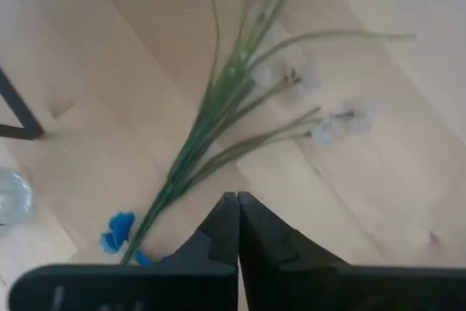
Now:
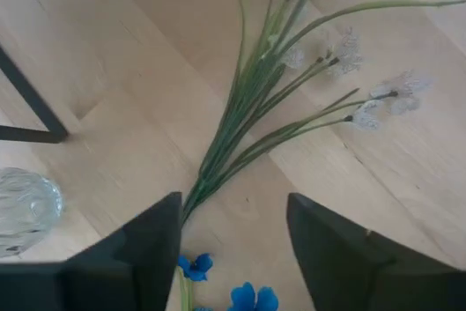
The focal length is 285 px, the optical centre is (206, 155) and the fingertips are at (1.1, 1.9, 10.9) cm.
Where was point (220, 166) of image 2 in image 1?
[188, 171]
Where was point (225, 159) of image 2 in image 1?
[193, 164]
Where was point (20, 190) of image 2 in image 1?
out of view
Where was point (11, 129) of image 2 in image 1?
out of view
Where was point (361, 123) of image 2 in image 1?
[319, 139]
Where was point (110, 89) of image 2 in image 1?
[87, 92]
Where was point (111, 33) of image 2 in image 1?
[91, 38]
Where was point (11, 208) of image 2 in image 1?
out of view
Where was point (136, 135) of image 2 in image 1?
[110, 137]
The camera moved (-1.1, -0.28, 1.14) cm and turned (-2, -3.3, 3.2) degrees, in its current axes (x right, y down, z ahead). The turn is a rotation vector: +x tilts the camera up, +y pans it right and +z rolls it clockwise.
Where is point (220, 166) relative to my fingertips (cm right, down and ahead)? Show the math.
In image 1: (188, 171)
Lens distortion: small
With the camera's turn undone = (188, 171) rotated by (2, 3.3, -3.2) degrees = (205, 162)
Shift in x = 205 - 220 = -15 px
Pixels from centre = 205 - 206 = -1 px
Depth = (focal length * move right - pixels from centre * move ahead) / shift = (285 * (-1.1) - (-1) * 1.14) / (-15) = (-313.5 - (-1.14)) / (-15) = -312.36 / (-15) = 20.8 cm
Right of the camera = (x - centre x) * depth / focal length = (220 - 206) * 20.8 / 285 = 1.0 cm
Down from the camera = (y - centre y) * depth / focal length = (166 - 155) * 20.8 / 285 = 0.8 cm
From the fingertips = (right, down, depth) - fingertips = (1.0, 0.8, 20.8) - (1.1, 1.9, 10.9) = (-0.1, -1.1, 9.9) cm
Would the fingertips close on that exact spot? no
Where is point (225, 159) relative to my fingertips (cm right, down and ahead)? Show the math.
In image 1: (193, 164)
Lens distortion: small
With the camera's turn undone = (193, 164) rotated by (2, 3.3, -3.2) degrees = (210, 154)
Shift in x = 210 - 225 = -15 px
Pixels from centre = 210 - 206 = 4 px
Depth = (focal length * move right - pixels from centre * move ahead) / shift = (285 * (-1.1) - 4 * 1.14) / (-15) = (-313.5 - 4.56) / (-15) = -318.06 / (-15) = 21.2 cm
Right of the camera = (x - centre x) * depth / focal length = (225 - 206) * 21.2 / 285 = 1.4 cm
Down from the camera = (y - centre y) * depth / focal length = (159 - 155) * 21.2 / 285 = 0.3 cm
From the fingertips = (right, down, depth) - fingertips = (1.4, 0.3, 21.2) - (1.1, 1.9, 10.9) = (0.3, -1.6, 10.3) cm
Would the fingertips close on that exact spot? no
